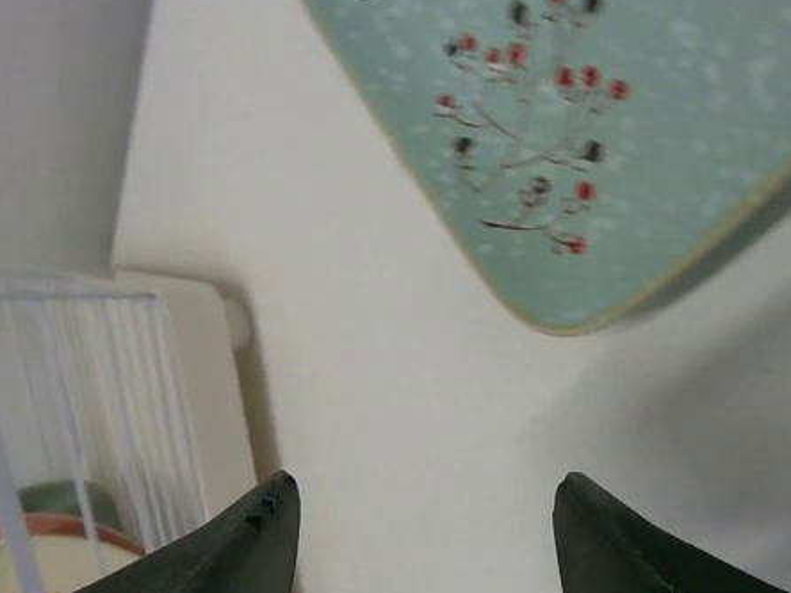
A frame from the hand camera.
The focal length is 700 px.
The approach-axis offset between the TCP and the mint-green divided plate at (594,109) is 9.1 cm.
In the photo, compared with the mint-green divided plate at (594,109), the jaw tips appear lower.
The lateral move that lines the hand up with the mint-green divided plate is 4.4 cm right.
